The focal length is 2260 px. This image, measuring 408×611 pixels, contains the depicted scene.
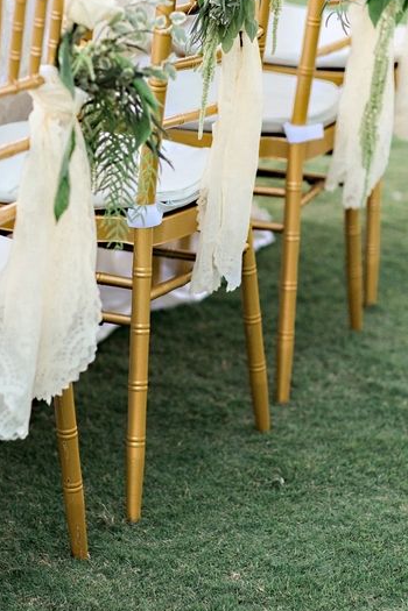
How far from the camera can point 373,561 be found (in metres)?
3.59

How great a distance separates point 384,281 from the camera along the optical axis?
556 cm

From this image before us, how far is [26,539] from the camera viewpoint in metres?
3.64

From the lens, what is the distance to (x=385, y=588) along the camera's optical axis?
3.48 metres

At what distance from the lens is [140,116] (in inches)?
113

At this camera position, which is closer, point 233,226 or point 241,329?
point 233,226

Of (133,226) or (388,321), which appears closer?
(133,226)

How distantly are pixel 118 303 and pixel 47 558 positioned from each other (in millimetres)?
1583

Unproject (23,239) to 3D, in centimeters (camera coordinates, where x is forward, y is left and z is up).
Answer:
(281, 22, 8)

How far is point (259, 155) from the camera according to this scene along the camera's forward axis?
13.8 feet

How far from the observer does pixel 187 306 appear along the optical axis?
17.1 feet

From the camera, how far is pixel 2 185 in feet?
11.7

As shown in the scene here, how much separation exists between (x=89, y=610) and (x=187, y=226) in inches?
28.8

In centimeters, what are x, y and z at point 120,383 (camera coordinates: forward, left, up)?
(457, 17, -16)

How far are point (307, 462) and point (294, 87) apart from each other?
909 millimetres

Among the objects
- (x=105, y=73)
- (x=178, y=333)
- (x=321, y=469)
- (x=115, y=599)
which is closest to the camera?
(x=105, y=73)

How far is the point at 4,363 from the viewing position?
2.86 metres

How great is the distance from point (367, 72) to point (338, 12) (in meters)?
0.54

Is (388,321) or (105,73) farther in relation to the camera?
(388,321)

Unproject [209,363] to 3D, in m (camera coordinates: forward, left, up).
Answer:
(4.76, -0.01, -0.12)

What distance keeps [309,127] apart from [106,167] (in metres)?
1.46

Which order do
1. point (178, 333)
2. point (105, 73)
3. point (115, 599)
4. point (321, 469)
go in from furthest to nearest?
point (178, 333)
point (321, 469)
point (115, 599)
point (105, 73)

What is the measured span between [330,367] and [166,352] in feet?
1.16
